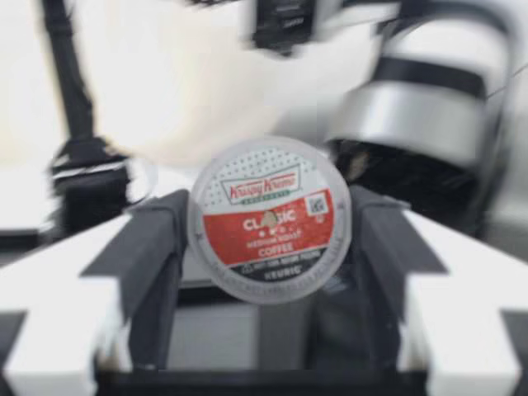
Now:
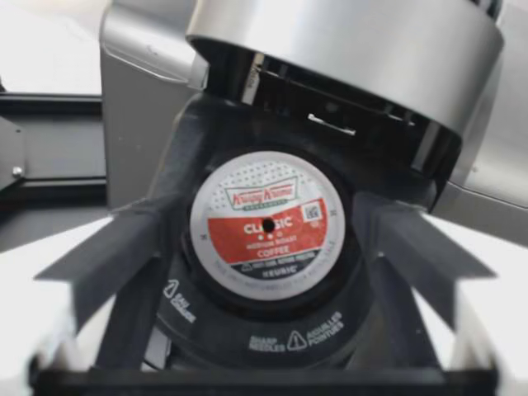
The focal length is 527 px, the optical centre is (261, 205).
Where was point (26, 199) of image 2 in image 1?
[179, 296]
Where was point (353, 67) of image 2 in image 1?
[415, 140]
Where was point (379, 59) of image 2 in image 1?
[427, 135]
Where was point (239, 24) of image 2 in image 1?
[357, 128]
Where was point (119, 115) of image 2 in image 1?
hidden
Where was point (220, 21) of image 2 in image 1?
[347, 128]
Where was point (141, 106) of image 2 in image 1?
hidden
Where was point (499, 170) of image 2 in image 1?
[520, 205]
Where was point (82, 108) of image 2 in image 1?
hidden
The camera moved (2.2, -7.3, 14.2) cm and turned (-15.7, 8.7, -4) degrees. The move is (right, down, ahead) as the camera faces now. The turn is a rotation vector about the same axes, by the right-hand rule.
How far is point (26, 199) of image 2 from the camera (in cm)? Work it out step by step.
Same point in image 1: (179, 296)
Lens distortion: small
Corrected for the turn = (179, 296) rotated by (15.7, -8.7, 4) degrees = (94, 142)
Disparity in x = 94 - 26 = 68 px
Pixels from centre = 94 - 261 = -167 px
Depth = (focal length * move right - pixels from centre * move ahead) / disparity = (527 * 2.2 - (-167) * 14.2) / 68 = (1159.4 - (-2371.4)) / 68 = 3530.8 / 68 = 51.9 cm
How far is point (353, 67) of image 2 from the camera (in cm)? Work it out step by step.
Same point in image 1: (415, 140)
Lens distortion: small
Corrected for the turn = (415, 140) rotated by (15.7, -8.7, 4) degrees = (348, -2)
Disparity in y = -2 - 67 = -69 px
Pixels from centre = -2 - 205 = -207 px
Depth = (focal length * move down - pixels from centre * move ahead) / disparity = (527 * (-7.3) - (-207) * 14.2) / (-69) = (-3847.1 - (-2939.4)) / (-69) = -907.7 / (-69) = 13.2 cm
